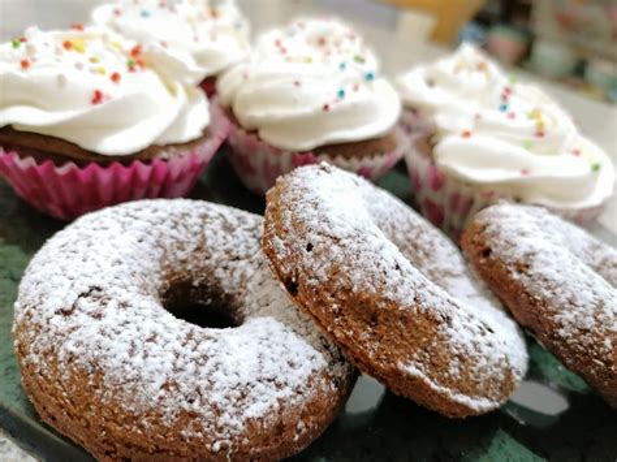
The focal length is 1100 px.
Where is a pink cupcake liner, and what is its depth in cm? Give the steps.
Position in the image: (460, 195)
Edges: (410, 180), (587, 224)
Size in the image = √((587 - 410)² + (224 - 180)²) = 182 px
True size ≈ 6.5 cm
Depth = focal length × true size / size in the image = 1100 × 6.5 / 182 = 39.3 cm
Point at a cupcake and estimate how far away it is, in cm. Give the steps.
Position in the image: (310, 106)
Edges: (219, 102), (400, 106)
Size in the image = √((400 - 219)² + (106 - 102)²) = 181 px
True size ≈ 6.4 cm
Depth = focal length × true size / size in the image = 1100 × 6.4 / 181 = 38.9 cm
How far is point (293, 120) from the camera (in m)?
0.38
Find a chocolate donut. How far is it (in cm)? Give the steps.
Position in the image: (392, 292)
Edges: (277, 185), (507, 398)
Size in the image = √((507 - 277)² + (398 - 185)²) = 313 px
True size ≈ 8.3 cm
Depth = focal length × true size / size in the image = 1100 × 8.3 / 313 = 29.2 cm
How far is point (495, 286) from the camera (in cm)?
32.5
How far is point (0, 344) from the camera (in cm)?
30.6
